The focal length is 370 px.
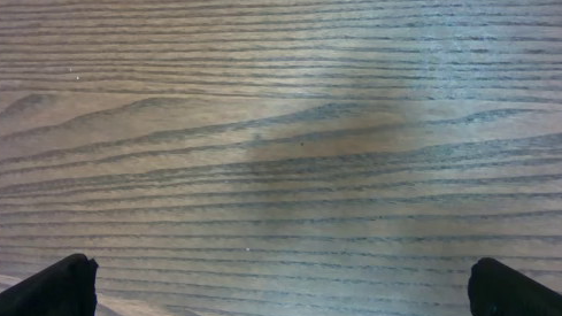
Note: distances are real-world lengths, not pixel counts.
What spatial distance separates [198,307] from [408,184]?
133 millimetres

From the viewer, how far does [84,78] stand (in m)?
0.214

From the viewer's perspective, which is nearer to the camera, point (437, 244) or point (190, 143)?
point (437, 244)

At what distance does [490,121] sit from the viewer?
0.161 meters

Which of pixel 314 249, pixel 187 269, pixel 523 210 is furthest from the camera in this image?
pixel 187 269

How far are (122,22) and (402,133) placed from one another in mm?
161

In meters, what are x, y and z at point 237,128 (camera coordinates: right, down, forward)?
(-0.022, -0.016, 0.193)

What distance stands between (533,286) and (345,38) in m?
0.130

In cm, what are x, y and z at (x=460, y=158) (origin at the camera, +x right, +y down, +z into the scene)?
(8.2, 0.0, 16.6)

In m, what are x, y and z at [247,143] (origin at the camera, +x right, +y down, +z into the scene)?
(-0.017, -0.008, 0.193)

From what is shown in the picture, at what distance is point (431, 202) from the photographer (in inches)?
6.78

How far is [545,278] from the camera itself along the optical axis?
0.164 m

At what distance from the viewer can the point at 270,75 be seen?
185mm

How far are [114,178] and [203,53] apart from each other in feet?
0.295

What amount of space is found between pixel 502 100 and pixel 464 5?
4.5cm

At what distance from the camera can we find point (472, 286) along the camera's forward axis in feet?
0.311

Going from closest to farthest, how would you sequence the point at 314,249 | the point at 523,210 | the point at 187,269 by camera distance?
the point at 523,210, the point at 314,249, the point at 187,269

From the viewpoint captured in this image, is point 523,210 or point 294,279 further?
point 294,279

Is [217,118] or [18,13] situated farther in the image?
[18,13]

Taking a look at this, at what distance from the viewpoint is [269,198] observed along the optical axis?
0.193 meters

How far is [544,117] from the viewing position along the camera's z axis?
15.5 centimetres

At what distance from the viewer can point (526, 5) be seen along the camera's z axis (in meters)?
0.151
